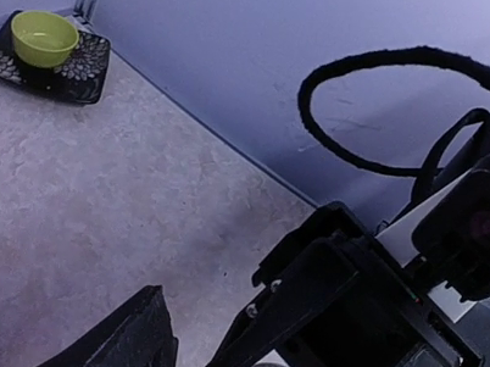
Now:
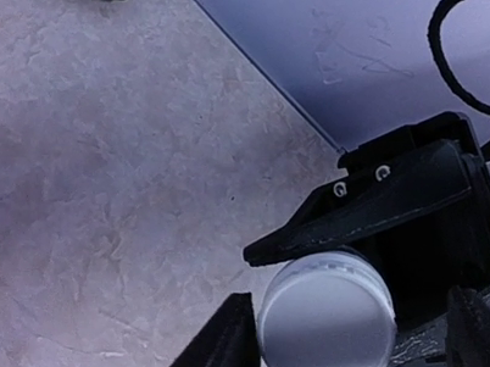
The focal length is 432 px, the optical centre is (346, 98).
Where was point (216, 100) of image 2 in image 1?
[196, 185]
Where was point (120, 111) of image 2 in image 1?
[106, 208]
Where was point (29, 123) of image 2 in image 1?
[24, 229]
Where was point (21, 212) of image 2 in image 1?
[28, 311]
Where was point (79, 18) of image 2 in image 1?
[56, 126]
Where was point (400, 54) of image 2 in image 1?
[364, 110]
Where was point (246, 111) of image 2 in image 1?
[227, 190]
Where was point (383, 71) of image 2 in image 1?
[351, 129]
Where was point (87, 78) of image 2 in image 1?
[71, 182]
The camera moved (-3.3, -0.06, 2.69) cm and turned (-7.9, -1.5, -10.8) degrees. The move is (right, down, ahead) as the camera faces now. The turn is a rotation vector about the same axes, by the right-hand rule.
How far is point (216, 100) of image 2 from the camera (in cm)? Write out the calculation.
In image 1: (196, 185)
Lens distortion: too large to triangulate
Depth ≈ 56.1 cm
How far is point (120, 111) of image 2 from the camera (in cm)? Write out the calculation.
In image 1: (106, 208)
Lens distortion: too large to triangulate
Depth ≈ 43.8 cm
